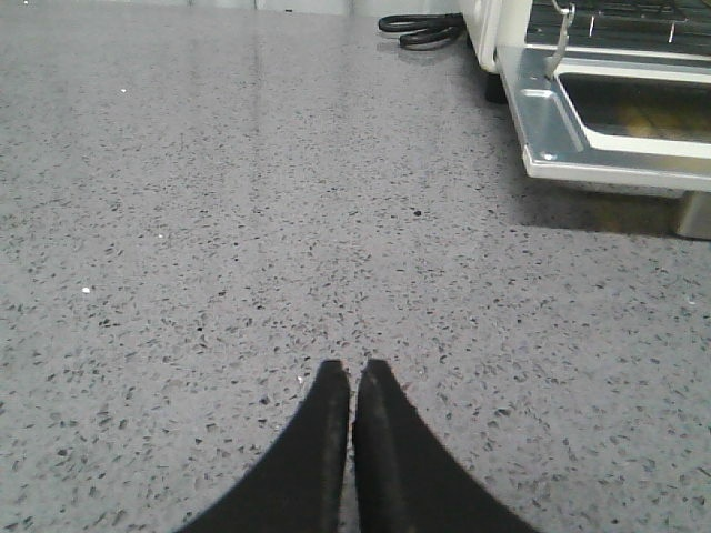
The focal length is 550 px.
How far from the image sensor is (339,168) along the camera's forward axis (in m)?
0.302

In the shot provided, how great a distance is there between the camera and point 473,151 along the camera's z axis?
12.80 inches

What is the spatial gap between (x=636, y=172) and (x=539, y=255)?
5.1 cm

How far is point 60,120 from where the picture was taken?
1.114 feet

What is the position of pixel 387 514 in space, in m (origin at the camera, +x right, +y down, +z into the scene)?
(0.004, 0.031, 0.064)

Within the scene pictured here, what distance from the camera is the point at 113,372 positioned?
178 mm

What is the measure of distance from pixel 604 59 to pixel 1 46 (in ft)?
1.542

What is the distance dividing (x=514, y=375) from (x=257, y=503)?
0.134 m

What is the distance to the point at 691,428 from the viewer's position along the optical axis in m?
0.168

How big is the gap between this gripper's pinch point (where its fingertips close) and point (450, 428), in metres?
0.060

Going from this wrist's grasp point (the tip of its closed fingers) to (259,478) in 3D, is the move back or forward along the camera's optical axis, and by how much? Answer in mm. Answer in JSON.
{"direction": "back", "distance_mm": 45}

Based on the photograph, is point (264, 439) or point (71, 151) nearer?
point (264, 439)

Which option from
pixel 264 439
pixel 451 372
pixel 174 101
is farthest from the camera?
pixel 174 101

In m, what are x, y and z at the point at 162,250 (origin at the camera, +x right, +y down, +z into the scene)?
(-0.082, 0.003, 0.233)

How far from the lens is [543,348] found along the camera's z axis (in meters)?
0.193

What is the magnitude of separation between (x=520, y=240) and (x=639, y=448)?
0.351 feet

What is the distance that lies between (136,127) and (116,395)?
0.212 m

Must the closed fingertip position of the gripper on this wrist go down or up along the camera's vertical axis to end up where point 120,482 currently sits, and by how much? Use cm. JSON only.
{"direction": "down", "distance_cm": 3.0}

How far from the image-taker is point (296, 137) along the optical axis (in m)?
0.334

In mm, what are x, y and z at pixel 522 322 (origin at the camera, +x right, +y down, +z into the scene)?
(62, 29, 203)

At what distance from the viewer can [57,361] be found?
18.1 cm

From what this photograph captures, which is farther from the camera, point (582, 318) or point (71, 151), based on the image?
point (71, 151)

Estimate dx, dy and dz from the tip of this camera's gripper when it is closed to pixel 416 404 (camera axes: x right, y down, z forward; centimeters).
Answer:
(1.9, 1.7, 5.5)

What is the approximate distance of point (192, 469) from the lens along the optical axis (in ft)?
0.495

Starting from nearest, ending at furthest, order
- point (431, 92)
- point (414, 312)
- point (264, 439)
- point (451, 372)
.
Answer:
1. point (264, 439)
2. point (451, 372)
3. point (414, 312)
4. point (431, 92)

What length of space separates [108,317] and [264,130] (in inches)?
6.87

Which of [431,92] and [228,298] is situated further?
[431,92]
